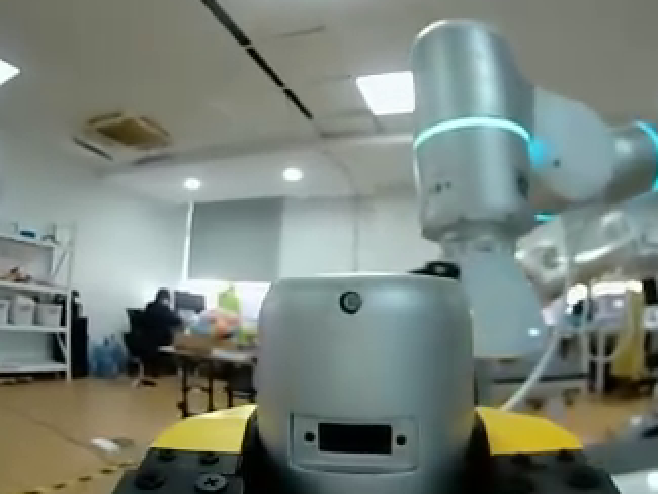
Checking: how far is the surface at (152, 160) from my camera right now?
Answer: 459.4cm
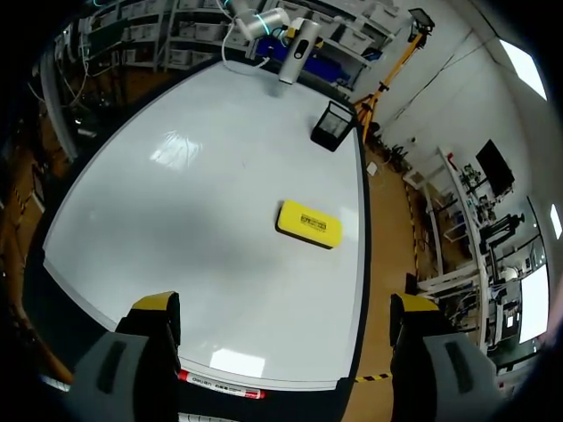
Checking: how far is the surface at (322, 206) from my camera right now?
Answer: 35.5cm
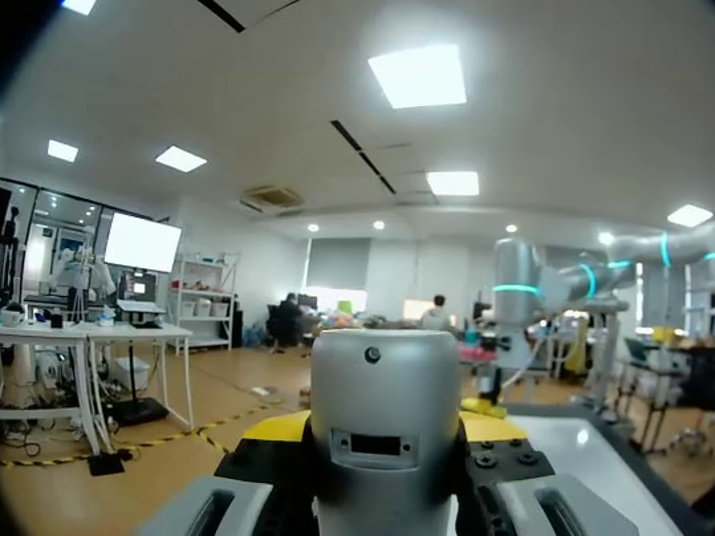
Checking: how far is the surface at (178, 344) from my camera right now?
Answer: 367.0cm
